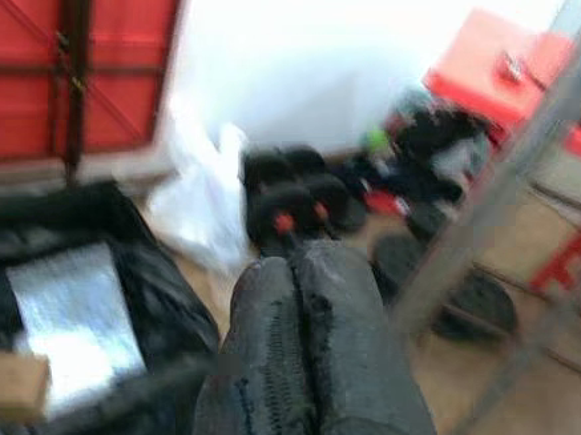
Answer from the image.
Which one is closer to the lens, pixel (141, 415) or pixel (188, 140), in this image? Answer: Pixel (141, 415) is nearer the lens.
Which one is farther, camera-wise: pixel (174, 357) or pixel (173, 37)? Answer: It's pixel (173, 37).
Distance from pixel (173, 37) to pixel (174, 357)? Answer: Just about 661 mm.
quick check: pixel (326, 339) or pixel (97, 23) closer to cam? Answer: It looks like pixel (326, 339) is nearer.
Camera-to-pixel (173, 194) range? Answer: Somewhere near 1217 mm.
